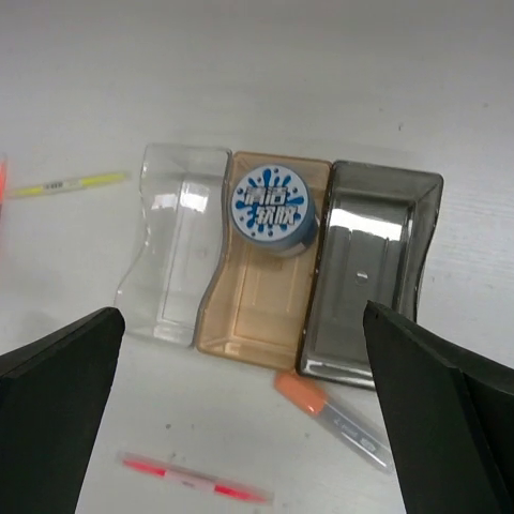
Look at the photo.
Question for the scene: gripper goes 0.07 m ahead in its facing direction — is the round blue-white roll still beyond it? True or false? True.
How far do I need to slide sideways to line up with the yellow-green pen seen at (94, 181), in m? Best guess: 0.162 m left.
If we only count the gripper's forward direction, how far is the yellow-green pen seen at (94, 181) from the fingertips, in m? About 0.263 m along the axis.
Where is the orange marker seen at (1, 177) left-right relative to the gripper fingers, and how far, in m? 0.277 m left, roughly.
Tell me the distance from the viewpoint to the orange marker seen at (1, 177). [m] It's about 0.465 m away.
Under 0.2 m from my fingertips to the red pen seen at (192, 479)? True or false? False.
